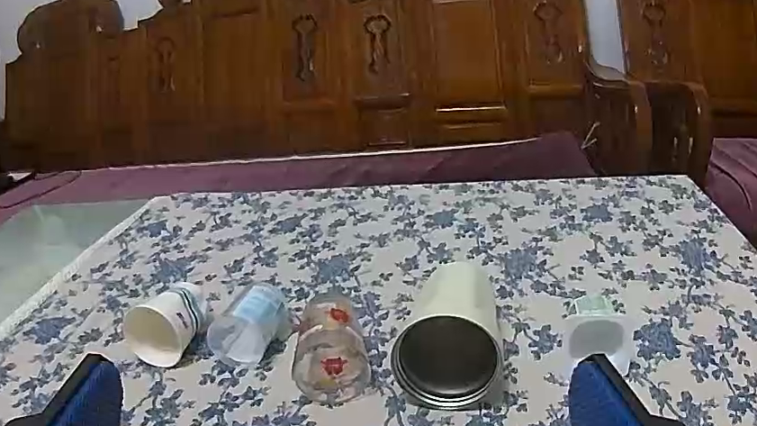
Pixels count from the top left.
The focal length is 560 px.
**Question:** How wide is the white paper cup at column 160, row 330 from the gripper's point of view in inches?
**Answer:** 2.5

